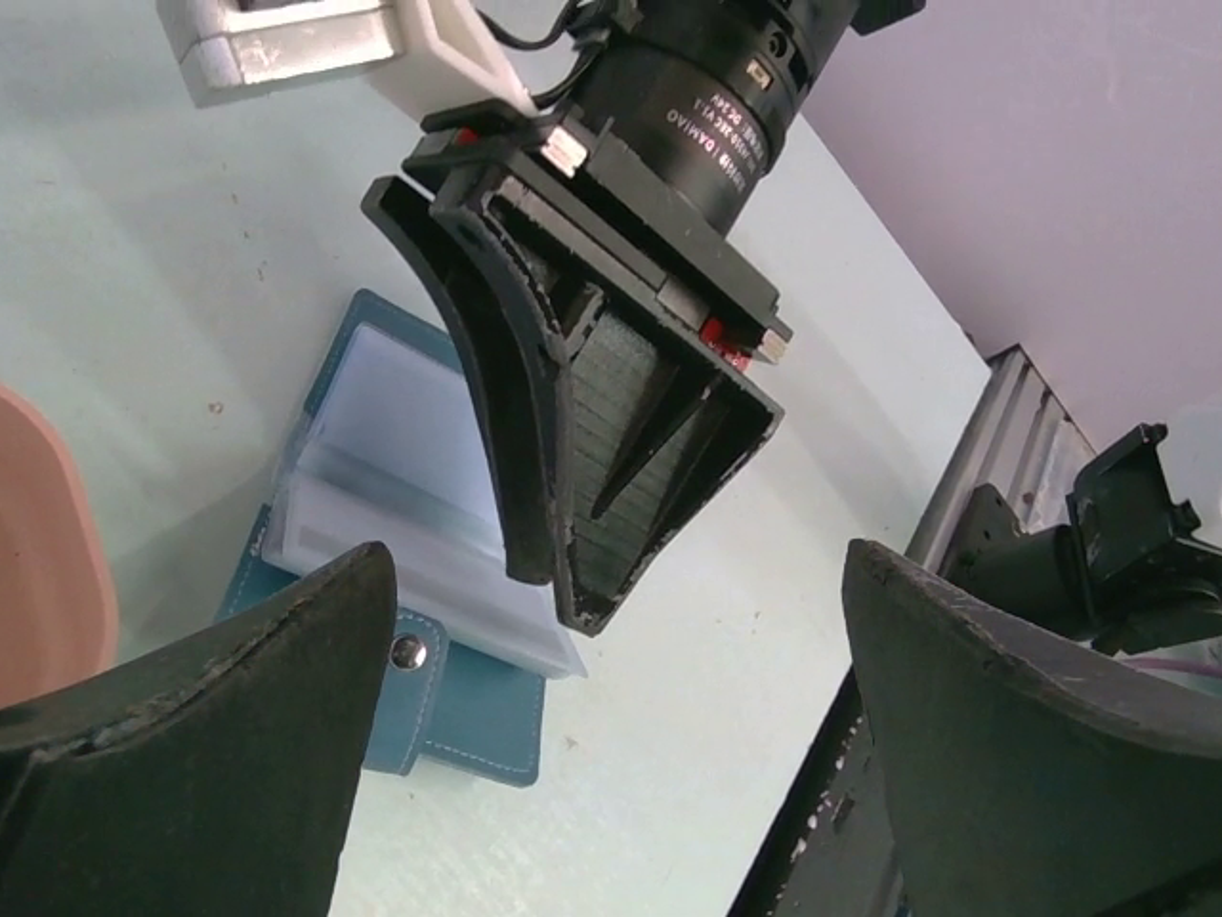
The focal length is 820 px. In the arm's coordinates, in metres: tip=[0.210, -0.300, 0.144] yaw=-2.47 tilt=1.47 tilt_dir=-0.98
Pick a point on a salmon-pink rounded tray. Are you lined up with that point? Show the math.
Salmon-pink rounded tray: at (12, 568)
Where the gripper would land if lowered straight down: (402, 687)
Error right in the image ~ -0.093 m
Error up in the image ~ 0.023 m
Image right, in the arm's axes = (cos(yaw), sin(yaw)) = (cos(-2.47), sin(-2.47)) = (-0.783, -0.622)
Image up, in the arm's axes = (-sin(yaw), cos(yaw)) = (0.622, -0.783)
Move = error right * image right + error up * image up = -0.093 * (-0.783, -0.622) + 0.023 * (0.622, -0.783) = (0.087, 0.040) m
Goal = tip + move = (0.210, -0.300) + (0.087, 0.040) = (0.297, -0.260) m
Length of the move = sqrt(0.087**2 + 0.040**2) = 0.096 m
Lined up (within 0.02 m)? 0.096 >= 0.02, so no
